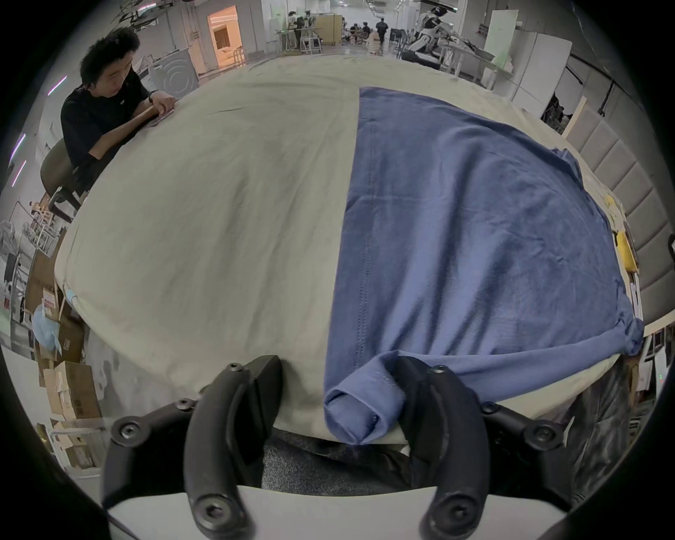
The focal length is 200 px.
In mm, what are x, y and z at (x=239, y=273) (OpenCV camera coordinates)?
(-70, 2, 131)

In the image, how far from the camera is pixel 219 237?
14.0 cm

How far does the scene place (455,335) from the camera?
11.4 centimetres

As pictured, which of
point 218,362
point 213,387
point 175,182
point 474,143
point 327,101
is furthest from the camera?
point 327,101

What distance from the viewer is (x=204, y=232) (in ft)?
0.466

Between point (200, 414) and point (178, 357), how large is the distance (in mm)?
96

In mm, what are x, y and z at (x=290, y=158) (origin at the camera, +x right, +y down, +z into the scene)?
(-47, -112, 175)

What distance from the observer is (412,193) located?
0.514 feet

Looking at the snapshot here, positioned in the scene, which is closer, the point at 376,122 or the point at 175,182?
the point at 175,182

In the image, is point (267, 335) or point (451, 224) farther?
point (451, 224)

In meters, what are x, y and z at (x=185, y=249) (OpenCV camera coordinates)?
(-0.128, -0.018, 0.137)

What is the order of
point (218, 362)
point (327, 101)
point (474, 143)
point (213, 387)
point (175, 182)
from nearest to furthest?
point (213, 387) → point (218, 362) → point (175, 182) → point (474, 143) → point (327, 101)

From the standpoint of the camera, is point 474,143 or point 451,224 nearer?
point 451,224

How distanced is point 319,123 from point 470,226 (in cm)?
20.8

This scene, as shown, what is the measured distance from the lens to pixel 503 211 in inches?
5.88

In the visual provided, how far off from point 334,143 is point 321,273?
146 millimetres

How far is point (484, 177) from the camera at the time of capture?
0.170 m

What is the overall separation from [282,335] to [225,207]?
120mm

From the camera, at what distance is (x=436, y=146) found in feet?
0.622

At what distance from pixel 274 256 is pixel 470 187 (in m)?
0.194

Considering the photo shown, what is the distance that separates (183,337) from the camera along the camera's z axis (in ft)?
0.375

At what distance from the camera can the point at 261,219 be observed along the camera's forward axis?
146 millimetres

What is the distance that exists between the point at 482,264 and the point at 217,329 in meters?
0.200
